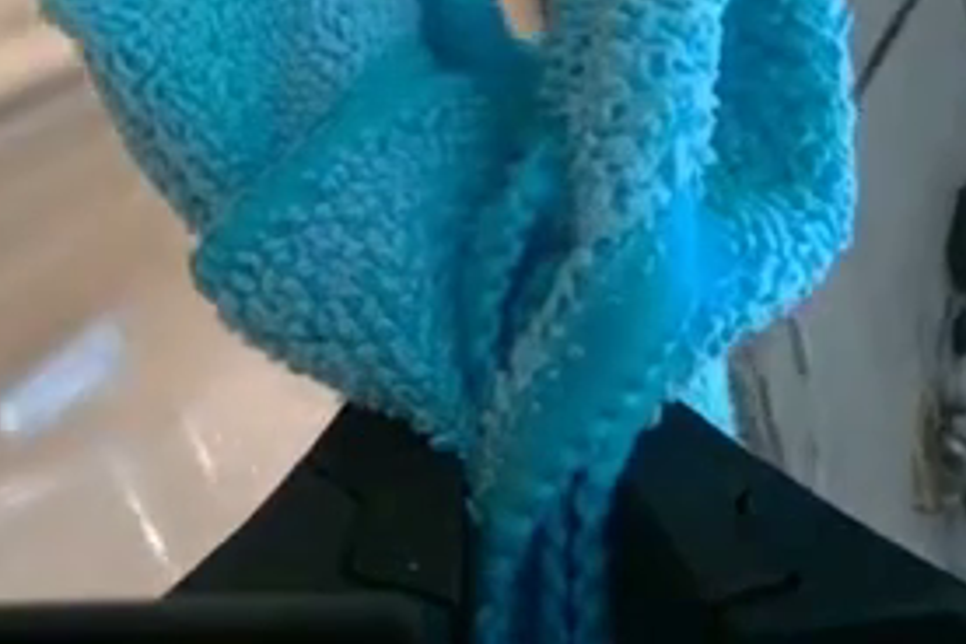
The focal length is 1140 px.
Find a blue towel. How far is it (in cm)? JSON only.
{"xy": [523, 453], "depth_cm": 7.8}
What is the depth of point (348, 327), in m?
0.087
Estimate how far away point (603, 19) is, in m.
0.091
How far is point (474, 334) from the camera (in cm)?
8.5
